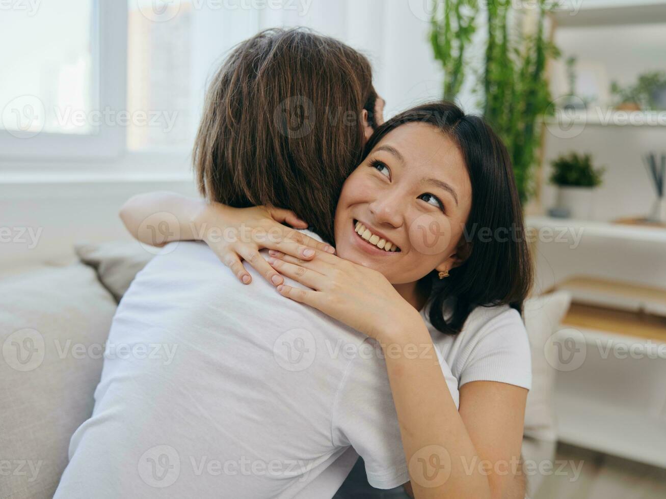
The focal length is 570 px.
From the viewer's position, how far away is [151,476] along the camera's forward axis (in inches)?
28.2

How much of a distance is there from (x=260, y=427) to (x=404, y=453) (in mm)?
203

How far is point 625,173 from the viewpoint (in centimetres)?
247

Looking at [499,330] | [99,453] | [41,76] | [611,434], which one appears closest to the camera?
[99,453]

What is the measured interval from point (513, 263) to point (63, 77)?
4.31 feet

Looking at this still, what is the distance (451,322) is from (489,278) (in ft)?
0.36

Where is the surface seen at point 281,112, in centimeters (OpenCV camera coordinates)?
(-8, -21, 87)

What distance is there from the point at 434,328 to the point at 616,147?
1.83 metres

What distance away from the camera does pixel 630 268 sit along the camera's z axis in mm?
2515

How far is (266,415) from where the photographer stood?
735 millimetres

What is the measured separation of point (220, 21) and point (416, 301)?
1495 millimetres

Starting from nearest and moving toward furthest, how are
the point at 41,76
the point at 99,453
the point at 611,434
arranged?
the point at 99,453
the point at 41,76
the point at 611,434

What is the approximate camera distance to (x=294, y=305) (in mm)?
759

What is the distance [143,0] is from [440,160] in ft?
4.61

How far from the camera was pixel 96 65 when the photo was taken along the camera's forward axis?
1.66 meters

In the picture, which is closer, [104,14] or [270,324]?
[270,324]

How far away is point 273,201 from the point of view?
0.93m

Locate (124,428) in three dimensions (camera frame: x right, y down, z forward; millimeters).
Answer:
(-271, 233, 735)

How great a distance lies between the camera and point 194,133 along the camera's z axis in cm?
218

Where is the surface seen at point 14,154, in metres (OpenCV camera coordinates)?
(-0.80, -0.24, 1.42)

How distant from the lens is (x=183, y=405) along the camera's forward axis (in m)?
0.73

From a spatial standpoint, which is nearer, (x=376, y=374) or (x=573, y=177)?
(x=376, y=374)

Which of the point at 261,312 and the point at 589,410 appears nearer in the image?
the point at 261,312
